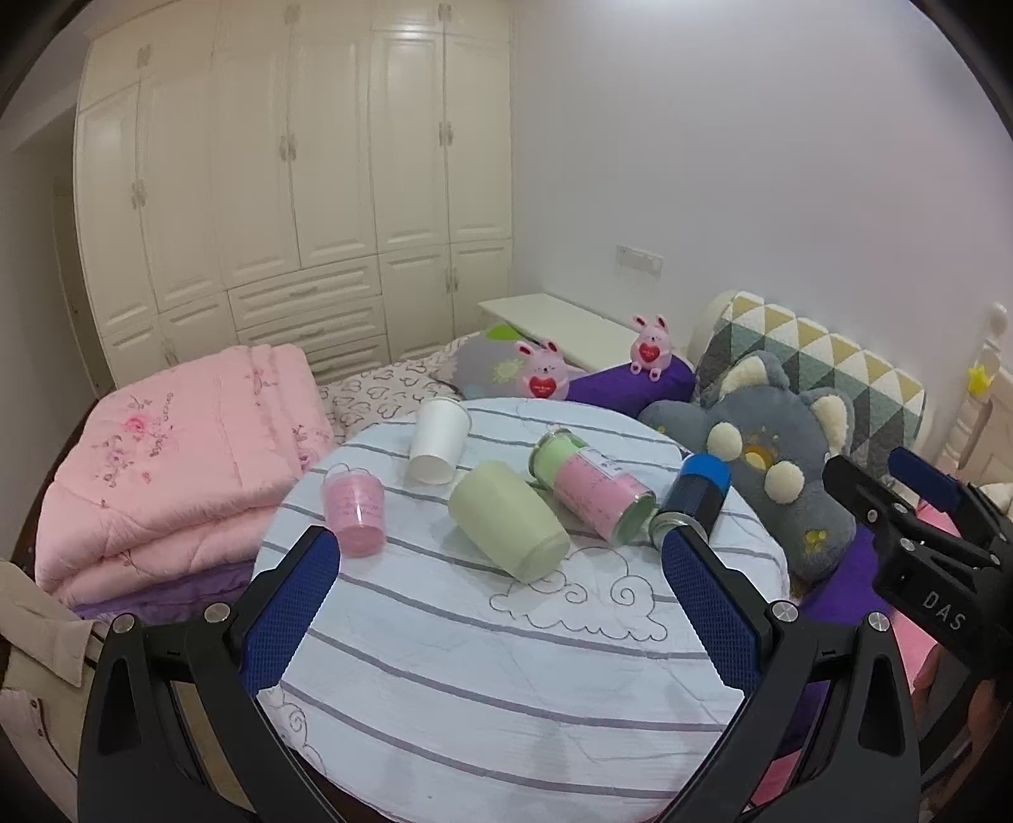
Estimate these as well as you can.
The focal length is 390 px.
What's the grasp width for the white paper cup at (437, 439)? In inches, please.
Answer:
Looks like 2.4 inches.
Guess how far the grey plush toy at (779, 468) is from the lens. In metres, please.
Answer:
Depth: 0.680 metres.
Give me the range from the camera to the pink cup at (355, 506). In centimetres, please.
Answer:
Depth: 34.5 centimetres.
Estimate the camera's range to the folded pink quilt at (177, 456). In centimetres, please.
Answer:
Roughly 71.0 centimetres from the viewpoint.
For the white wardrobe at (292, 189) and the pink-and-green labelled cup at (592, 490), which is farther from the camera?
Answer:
It would be the white wardrobe.
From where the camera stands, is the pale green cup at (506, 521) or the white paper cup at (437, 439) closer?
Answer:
The nearer one is the pale green cup.
